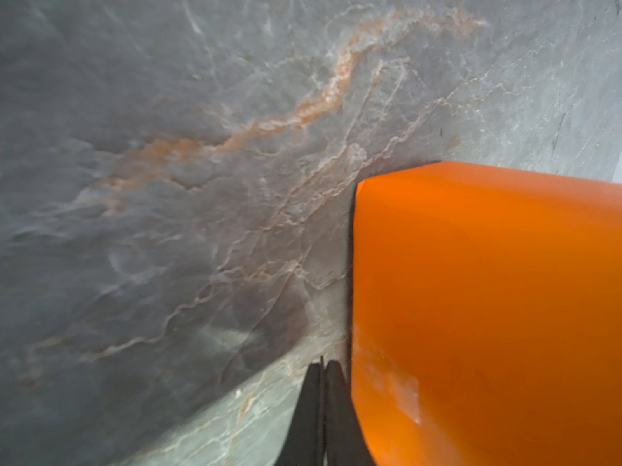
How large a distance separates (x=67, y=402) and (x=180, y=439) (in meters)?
0.037

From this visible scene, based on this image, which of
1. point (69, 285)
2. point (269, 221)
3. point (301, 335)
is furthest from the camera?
point (301, 335)

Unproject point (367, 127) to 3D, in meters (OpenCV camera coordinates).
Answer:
(0.022, -0.039, 0.102)

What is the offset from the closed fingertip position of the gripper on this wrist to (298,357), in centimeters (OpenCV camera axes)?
(-0.7, -0.1, 1.7)

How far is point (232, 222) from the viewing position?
0.268ft

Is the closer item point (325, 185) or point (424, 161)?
point (325, 185)

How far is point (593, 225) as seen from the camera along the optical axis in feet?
0.201

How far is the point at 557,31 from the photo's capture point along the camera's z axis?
174mm

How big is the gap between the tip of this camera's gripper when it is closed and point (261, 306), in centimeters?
3.2

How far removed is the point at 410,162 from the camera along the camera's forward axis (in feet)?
0.399

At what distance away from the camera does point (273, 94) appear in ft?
0.258

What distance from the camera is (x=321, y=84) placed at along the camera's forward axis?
87mm

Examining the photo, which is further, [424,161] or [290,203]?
[424,161]

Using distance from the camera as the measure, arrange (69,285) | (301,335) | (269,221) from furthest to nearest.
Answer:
(301,335) → (269,221) → (69,285)

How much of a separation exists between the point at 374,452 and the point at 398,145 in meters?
0.133

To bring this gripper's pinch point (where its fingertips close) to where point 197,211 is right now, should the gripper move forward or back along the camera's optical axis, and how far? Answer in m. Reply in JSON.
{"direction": "back", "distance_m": 0.019}

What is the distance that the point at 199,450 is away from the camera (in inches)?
3.77

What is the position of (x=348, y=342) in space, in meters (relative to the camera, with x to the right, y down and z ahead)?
(0.019, 0.050, 0.129)

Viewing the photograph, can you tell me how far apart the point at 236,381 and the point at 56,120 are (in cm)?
8.7

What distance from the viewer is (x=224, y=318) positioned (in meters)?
0.088

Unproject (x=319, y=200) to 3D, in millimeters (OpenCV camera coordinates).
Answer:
(3, -11, 98)

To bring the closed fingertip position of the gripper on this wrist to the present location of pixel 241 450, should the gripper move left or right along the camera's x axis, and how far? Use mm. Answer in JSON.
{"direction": "left", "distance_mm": 30}

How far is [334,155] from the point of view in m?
0.097

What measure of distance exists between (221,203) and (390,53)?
3.26 inches

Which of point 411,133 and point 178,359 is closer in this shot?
point 178,359

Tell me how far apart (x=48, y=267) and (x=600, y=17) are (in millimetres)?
386

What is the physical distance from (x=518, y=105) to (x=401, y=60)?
120 millimetres
